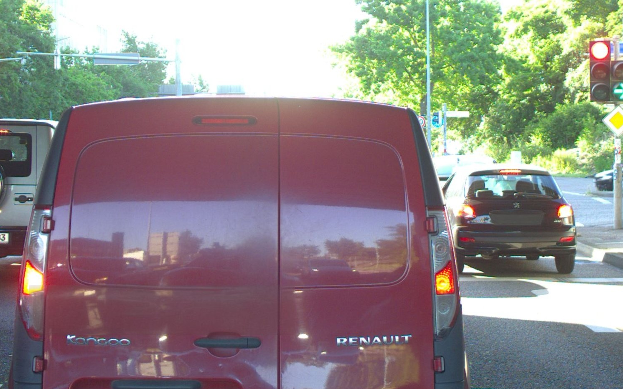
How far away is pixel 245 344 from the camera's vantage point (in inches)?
200

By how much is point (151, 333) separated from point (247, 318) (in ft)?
1.15

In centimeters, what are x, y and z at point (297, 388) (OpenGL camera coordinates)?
(-5, -68, -505)

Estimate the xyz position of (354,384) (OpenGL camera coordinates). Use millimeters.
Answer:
(151, -669, -5075)

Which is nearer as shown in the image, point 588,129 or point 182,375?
point 182,375

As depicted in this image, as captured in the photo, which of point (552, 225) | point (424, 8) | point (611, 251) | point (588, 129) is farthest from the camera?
point (588, 129)

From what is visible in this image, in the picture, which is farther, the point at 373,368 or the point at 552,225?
the point at 552,225

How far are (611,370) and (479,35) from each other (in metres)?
61.6

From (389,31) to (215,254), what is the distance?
69627mm

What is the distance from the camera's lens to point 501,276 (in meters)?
18.3

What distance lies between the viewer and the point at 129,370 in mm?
5103

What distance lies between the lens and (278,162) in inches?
202

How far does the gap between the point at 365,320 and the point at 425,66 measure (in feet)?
227

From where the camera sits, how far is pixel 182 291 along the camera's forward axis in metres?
5.07

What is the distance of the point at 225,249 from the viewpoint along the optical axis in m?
5.07

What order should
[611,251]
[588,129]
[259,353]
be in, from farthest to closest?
[588,129] → [611,251] → [259,353]

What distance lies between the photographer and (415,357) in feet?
16.8

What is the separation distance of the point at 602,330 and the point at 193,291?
8534 millimetres

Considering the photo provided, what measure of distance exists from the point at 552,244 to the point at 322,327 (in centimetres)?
1312

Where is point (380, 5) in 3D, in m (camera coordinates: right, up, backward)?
(3.57, 9.71, -73.82)

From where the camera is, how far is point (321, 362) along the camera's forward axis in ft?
16.7

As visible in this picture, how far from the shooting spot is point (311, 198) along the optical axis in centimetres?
515

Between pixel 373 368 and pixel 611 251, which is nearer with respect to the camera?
pixel 373 368
